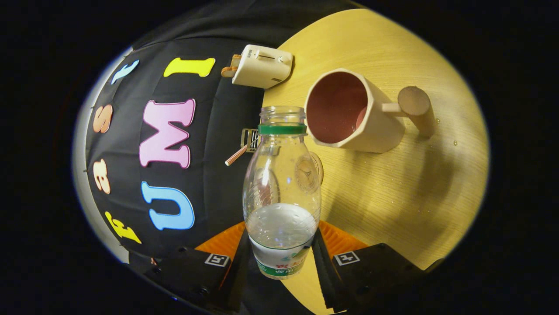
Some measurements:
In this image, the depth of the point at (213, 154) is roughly 603 mm.
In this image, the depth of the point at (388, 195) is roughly 157 mm.
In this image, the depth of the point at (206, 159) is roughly 593 mm.
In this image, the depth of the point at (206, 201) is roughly 611 mm.
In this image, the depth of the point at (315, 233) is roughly 111 mm.
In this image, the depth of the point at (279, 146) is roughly 87 mm.
